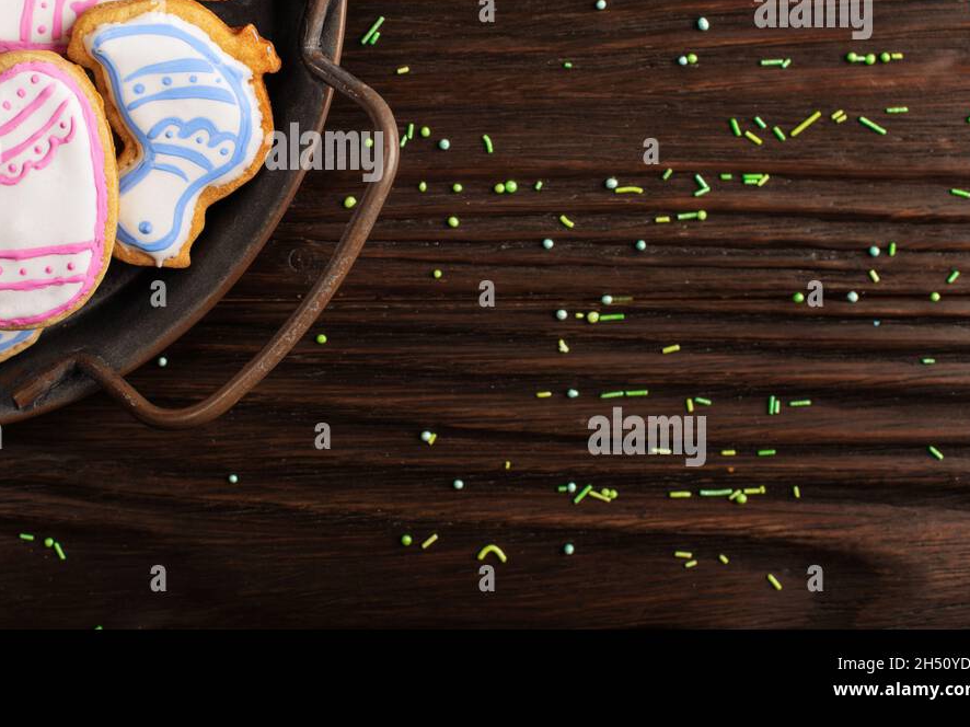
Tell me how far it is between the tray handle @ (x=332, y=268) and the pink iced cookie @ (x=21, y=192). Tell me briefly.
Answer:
Close to 7.9 centimeters.
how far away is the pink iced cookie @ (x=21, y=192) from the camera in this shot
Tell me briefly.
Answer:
Roughly 34.8 centimeters from the viewpoint.
